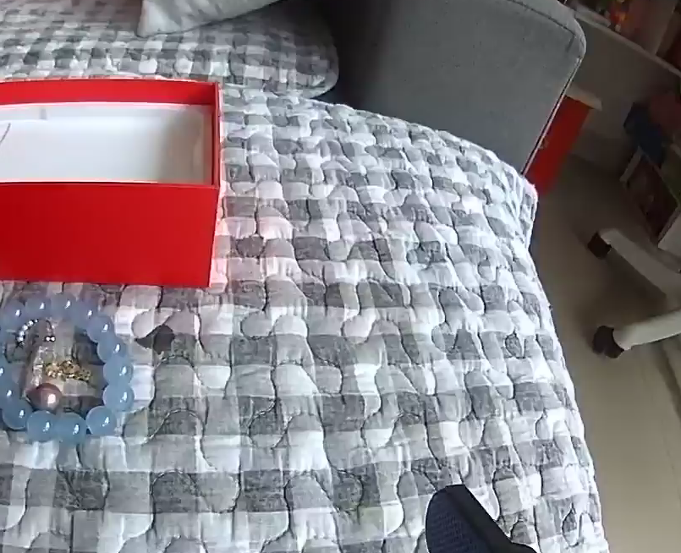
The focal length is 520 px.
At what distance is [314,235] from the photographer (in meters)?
0.275

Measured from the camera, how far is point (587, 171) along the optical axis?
1488mm

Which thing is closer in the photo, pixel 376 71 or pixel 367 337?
pixel 367 337

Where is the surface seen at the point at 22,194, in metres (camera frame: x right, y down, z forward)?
(-0.120, -0.035, 0.173)

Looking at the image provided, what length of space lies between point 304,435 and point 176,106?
0.578 ft

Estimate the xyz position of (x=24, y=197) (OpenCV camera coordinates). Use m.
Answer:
(-0.120, -0.034, 0.174)

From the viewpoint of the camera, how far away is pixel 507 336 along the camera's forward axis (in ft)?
0.874

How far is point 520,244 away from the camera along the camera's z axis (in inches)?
13.10

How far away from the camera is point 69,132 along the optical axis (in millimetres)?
232

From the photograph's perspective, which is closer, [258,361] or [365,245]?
[258,361]

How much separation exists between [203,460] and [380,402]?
7.9 cm

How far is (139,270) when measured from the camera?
21.6cm

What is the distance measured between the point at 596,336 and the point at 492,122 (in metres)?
0.630

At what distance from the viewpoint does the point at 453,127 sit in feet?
1.480

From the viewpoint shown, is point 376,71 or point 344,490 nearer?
point 344,490

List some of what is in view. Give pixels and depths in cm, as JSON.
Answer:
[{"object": "grey checked quilt", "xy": [314, 448], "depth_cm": 19.1}]

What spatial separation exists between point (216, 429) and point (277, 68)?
0.360m

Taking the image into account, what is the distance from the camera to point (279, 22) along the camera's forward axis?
20.65 inches
